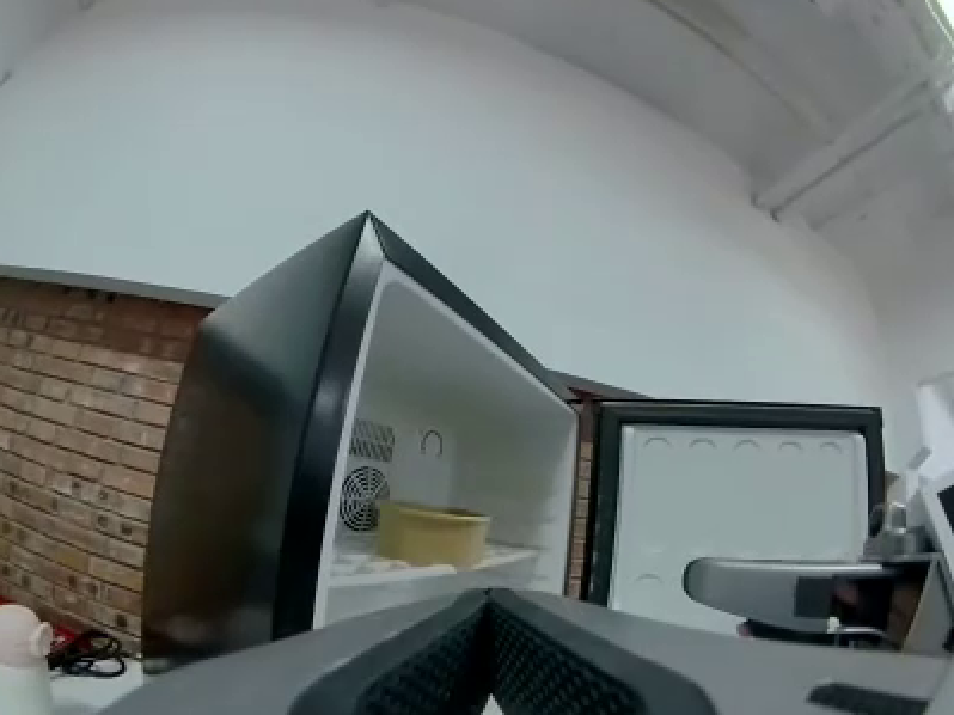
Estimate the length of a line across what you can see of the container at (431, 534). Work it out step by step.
Real span ≈ 10.5 cm
Edges: (377, 529), (486, 545)
Apparent span = √((486 − 377)² + (545 − 529)²) = 110 px
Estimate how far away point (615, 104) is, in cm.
137.5
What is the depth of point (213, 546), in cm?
19.8
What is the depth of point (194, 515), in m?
0.23
